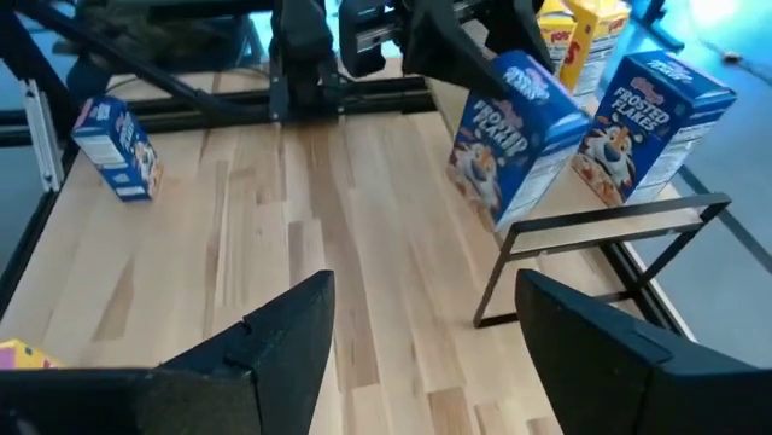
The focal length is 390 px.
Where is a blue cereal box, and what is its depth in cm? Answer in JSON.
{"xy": [664, 106], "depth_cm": 29.4}
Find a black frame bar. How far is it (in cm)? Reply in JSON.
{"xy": [636, 278], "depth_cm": 47.3}
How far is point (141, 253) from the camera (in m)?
0.495
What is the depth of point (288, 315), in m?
0.077
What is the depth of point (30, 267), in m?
0.477
